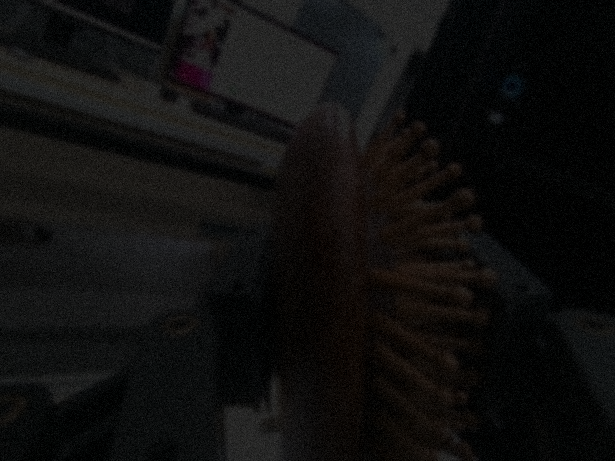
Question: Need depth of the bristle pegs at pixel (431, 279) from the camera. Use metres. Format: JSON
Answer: {"answer_m": 0.09}

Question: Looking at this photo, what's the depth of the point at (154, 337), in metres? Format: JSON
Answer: {"answer_m": 0.07}

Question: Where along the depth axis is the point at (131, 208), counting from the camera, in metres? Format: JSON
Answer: {"answer_m": 1.35}

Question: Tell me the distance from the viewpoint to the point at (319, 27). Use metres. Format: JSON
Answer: {"answer_m": 4.61}

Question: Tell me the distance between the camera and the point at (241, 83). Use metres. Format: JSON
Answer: {"answer_m": 1.62}

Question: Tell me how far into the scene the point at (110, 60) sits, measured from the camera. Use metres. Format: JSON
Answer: {"answer_m": 1.59}

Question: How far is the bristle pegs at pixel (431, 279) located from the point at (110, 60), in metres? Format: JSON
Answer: {"answer_m": 1.82}

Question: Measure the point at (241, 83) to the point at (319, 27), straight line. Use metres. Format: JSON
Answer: {"answer_m": 3.45}

